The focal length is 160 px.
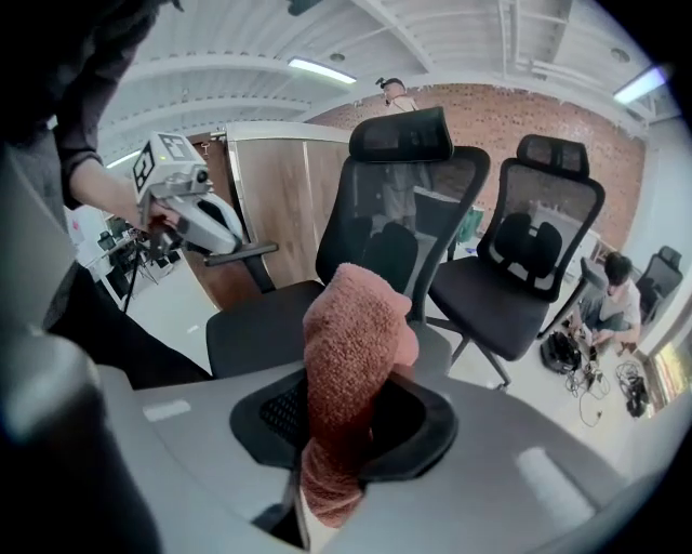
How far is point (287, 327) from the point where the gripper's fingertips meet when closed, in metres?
0.395

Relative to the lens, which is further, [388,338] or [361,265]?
[361,265]

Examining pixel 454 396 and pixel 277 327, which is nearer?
pixel 454 396

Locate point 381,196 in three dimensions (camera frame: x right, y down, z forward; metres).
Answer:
(0.109, -0.256, 0.484)

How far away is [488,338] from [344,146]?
117.6 cm

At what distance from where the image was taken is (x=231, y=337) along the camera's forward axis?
39.9 cm

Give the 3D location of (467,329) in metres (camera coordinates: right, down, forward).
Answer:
(0.409, 0.179, 0.466)

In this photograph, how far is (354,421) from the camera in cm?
7.0

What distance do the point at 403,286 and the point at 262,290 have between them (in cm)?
49.8

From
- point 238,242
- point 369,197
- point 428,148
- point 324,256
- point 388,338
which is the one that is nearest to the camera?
point 388,338

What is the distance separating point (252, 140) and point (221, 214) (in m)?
0.629

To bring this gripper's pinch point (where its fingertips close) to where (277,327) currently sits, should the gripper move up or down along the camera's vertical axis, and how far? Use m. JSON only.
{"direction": "down", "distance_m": 0.096}

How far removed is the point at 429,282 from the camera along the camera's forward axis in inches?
14.62

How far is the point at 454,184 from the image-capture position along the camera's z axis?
13.23 inches

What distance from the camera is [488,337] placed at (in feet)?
1.324

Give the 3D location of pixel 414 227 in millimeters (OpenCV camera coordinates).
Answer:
(183, -132, 412)

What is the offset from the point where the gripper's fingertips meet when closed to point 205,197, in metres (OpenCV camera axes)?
(-0.191, -0.164, 0.067)

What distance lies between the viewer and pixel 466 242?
202.9 centimetres

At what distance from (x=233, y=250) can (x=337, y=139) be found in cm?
99.3

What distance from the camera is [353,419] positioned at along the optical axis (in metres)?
0.070

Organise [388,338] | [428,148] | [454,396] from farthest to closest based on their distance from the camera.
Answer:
[428,148] → [388,338] → [454,396]

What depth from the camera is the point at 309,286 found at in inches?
24.75

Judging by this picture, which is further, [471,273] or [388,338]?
[471,273]

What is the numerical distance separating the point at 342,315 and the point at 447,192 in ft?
1.461

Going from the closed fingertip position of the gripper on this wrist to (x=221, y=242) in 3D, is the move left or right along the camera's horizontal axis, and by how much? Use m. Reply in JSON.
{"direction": "left", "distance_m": 0.137}

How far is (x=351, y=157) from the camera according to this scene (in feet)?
1.742

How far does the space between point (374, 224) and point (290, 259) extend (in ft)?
1.929
